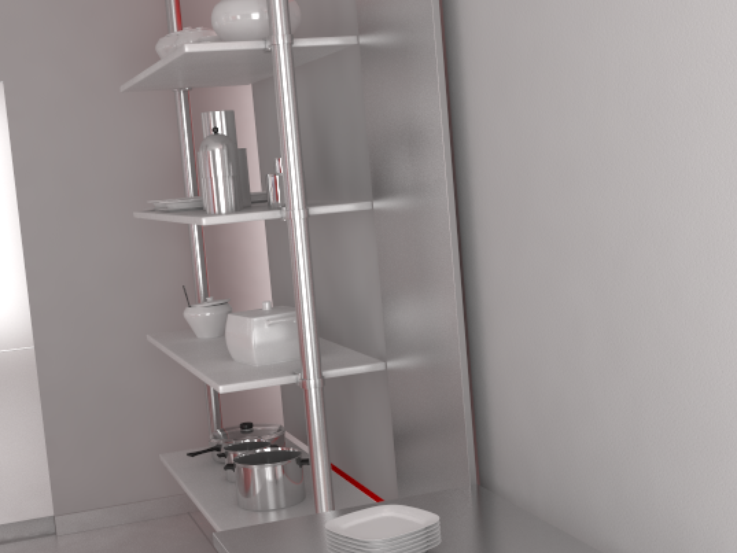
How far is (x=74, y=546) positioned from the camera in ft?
17.5

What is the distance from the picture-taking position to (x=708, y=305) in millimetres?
2201

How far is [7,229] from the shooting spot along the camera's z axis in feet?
17.7

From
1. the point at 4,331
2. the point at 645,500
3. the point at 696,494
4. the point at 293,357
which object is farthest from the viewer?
the point at 4,331

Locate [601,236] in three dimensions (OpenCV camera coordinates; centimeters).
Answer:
(49, -8, 255)

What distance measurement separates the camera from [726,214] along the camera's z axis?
6.95ft

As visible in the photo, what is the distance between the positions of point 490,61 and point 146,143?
2.90 metres

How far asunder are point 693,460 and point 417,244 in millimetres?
1265

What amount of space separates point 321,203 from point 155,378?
1992mm

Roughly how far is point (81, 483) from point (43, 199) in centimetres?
129

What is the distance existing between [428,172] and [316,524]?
38.2 inches

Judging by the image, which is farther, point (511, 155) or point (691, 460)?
point (511, 155)

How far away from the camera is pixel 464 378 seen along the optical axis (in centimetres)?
319

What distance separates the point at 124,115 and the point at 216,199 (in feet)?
6.02

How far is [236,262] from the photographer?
5.72 m

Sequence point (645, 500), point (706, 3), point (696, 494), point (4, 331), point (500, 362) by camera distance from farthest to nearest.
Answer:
point (4, 331) → point (500, 362) → point (645, 500) → point (696, 494) → point (706, 3)

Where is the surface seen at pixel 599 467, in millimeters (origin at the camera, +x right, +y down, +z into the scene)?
(509, 421, 2667)

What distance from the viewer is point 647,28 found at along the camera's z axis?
2.30m

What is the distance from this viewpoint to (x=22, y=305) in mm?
5425

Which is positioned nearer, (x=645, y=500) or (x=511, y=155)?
(x=645, y=500)

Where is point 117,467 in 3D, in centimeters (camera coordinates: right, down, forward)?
(-115, 87, 560)

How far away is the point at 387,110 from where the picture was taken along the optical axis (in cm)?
350

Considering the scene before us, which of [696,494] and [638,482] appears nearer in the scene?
[696,494]
